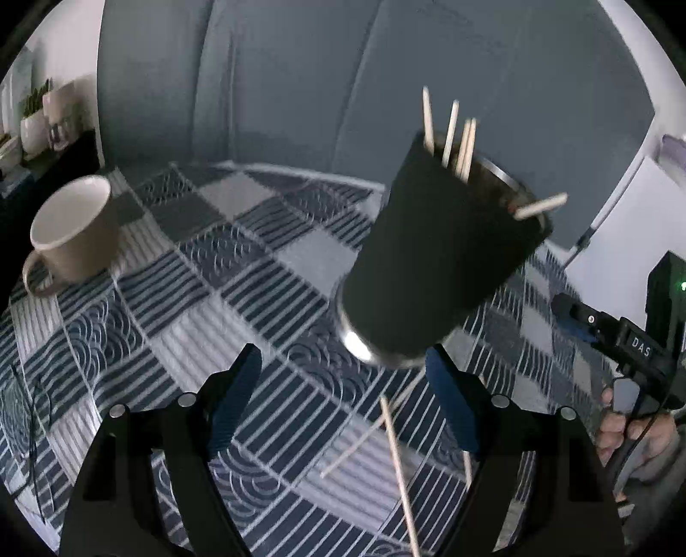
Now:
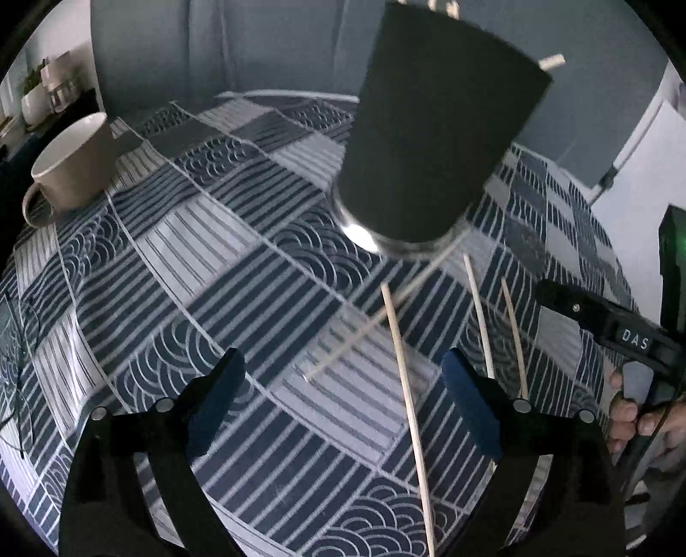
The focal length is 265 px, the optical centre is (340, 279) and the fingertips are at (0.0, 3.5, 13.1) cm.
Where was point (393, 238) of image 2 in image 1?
[389, 350]
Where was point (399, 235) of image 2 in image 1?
[396, 350]
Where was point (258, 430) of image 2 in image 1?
[285, 515]
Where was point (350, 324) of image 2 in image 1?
[355, 430]
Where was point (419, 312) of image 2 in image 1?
[411, 415]
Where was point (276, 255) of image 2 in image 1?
[290, 371]
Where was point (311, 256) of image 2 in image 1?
[320, 370]
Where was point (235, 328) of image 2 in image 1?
[260, 436]
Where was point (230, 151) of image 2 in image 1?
[236, 244]
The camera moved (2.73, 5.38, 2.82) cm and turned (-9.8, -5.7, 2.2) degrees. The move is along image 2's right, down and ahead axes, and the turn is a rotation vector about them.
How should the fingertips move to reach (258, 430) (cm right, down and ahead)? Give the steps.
Same point in image 1: (285, 515)
Lens distortion: significant, but it mostly cancels in the depth
Without the rotation = (285, 515) rotated by (9.8, 5.7, -2.2) degrees = (324, 443)
Shift in x = 324 - 258 = 66 px
Pixels from centre = 324 - 340 = -16 px
Depth = (focal length × move right - pixels from centre × move ahead) / shift = (265 × 2.73 - (-16) × 2.82) / 66 = (723.45 - (-45.12)) / 66 = 768.57 / 66 = 11.6 cm
Right of the camera ≈ -4.3 cm
Down from the camera ≈ 7.8 cm
Offset = (right, down, depth) - fingertips = (-4.3, 7.8, 11.6) - (0.0, 3.5, 13.1) = (-4.3, 4.3, -1.5) cm
Is that point where the fingertips would close? no
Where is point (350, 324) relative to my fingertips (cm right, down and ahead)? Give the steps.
Same point in image 1: (355, 430)
Lens distortion: too large to triangulate
Depth ≈ 16.4 cm
Right of the camera = (x - centre x) × depth / focal length = (350 - 340) × 16.4 / 265 = 0.6 cm
Down from the camera = (y - centre y) × depth / focal length = (324 - 279) × 16.4 / 265 = 2.8 cm
Offset = (right, down, depth) - fingertips = (0.6, 2.8, 16.4) - (0.0, 3.5, 13.1) = (0.6, -0.7, 3.3) cm
Is that point where the fingertips would close? no
